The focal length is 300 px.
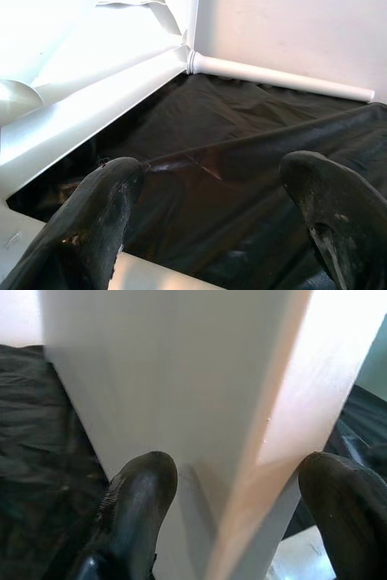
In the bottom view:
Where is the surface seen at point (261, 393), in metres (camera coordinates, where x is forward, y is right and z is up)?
(0.077, 0.018, 0.011)

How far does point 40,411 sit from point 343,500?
369 millimetres

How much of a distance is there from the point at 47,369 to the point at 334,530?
0.468 meters

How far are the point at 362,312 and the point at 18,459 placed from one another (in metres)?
0.301

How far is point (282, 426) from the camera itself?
82 mm

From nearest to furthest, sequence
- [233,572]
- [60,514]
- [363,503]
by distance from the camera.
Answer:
[363,503]
[233,572]
[60,514]

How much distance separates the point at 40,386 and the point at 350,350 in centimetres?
41.6

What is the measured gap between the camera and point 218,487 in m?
0.101

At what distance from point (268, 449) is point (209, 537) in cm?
4.6

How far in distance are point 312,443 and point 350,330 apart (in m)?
0.035

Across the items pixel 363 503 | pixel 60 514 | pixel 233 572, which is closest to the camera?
pixel 363 503

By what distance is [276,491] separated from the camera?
9.8 cm

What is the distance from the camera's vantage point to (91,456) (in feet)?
0.991

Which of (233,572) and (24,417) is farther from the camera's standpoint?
(24,417)

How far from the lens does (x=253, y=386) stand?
79 mm

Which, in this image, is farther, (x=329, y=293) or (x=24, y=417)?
(x=24, y=417)

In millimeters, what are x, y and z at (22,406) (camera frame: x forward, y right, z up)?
(370, -205, 34)

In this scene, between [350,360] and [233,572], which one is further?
[233,572]

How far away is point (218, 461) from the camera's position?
99mm

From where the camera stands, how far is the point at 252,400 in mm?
80

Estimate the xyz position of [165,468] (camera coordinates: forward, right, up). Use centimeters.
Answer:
(9.0, -0.8, -1.0)

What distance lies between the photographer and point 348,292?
0.069 m

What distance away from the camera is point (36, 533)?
220 mm
